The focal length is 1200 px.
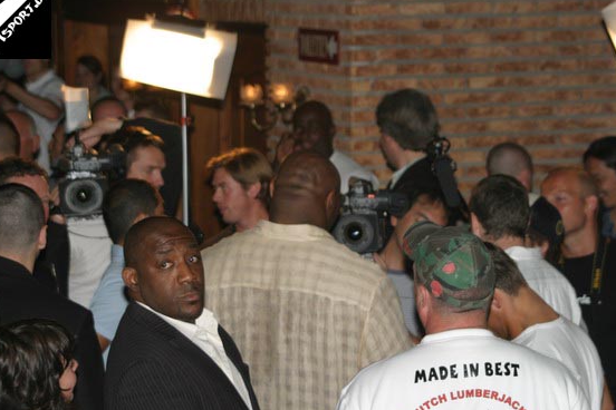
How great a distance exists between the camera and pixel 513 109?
851cm

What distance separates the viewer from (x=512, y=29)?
844cm

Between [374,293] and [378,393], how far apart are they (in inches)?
43.4

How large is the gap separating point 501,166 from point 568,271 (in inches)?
59.6

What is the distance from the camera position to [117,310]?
5147mm

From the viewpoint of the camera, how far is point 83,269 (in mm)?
6051

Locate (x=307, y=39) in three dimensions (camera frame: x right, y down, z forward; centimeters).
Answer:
(0, -120, 864)

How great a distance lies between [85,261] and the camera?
19.9 ft

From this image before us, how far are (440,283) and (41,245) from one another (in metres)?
2.04

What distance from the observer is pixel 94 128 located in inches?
276

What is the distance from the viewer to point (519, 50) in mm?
8470

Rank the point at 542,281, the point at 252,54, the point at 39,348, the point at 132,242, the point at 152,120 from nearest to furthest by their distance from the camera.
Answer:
the point at 39,348 < the point at 132,242 < the point at 542,281 < the point at 152,120 < the point at 252,54

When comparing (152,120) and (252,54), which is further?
(252,54)

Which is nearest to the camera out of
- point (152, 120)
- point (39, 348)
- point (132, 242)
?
point (39, 348)

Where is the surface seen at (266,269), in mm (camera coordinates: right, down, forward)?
(-159, 244, 4555)

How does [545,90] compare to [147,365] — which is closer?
[147,365]

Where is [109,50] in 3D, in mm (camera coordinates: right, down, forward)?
(-2097, -1636, 12645)

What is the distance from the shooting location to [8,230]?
4.67 m

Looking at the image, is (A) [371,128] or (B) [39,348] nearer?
(B) [39,348]

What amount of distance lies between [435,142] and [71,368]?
3129 mm

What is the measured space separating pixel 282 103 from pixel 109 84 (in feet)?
13.4

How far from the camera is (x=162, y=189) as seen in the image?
746 centimetres

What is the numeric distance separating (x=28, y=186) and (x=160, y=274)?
5.16ft
